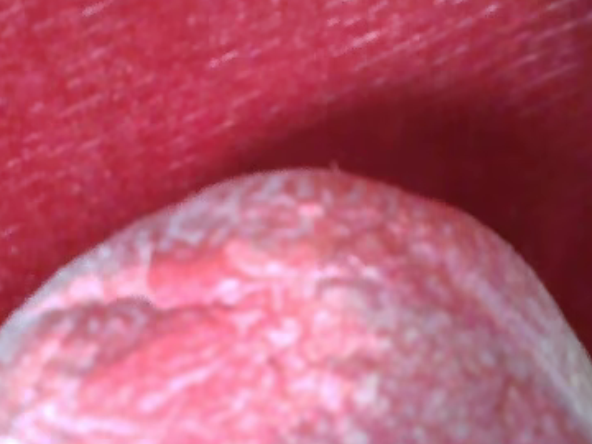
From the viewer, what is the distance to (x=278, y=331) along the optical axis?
0.079 m

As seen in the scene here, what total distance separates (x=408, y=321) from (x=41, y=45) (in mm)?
61

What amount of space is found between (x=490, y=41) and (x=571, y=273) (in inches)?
1.37

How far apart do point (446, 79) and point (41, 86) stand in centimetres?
5.0

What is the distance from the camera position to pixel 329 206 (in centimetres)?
9.0

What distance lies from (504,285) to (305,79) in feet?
0.135

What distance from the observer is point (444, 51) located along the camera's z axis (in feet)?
0.404

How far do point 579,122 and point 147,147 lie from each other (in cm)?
5.5

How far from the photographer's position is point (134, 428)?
0.076 m

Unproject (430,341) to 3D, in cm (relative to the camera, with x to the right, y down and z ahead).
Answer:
(1.1, 1.0, 8.1)

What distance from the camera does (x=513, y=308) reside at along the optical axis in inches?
3.64

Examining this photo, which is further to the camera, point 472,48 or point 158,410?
point 472,48

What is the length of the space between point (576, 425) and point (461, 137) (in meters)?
0.049

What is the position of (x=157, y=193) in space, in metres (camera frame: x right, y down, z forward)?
(-0.018, -0.004, 0.126)

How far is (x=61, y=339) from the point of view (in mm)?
83

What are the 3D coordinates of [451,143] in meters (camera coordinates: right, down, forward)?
(0.020, -0.010, 0.128)

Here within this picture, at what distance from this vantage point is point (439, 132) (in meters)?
0.127

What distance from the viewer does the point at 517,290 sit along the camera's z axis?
0.096 m

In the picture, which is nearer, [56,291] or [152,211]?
[56,291]

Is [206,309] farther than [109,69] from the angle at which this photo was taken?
No

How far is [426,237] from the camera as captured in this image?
0.299ft
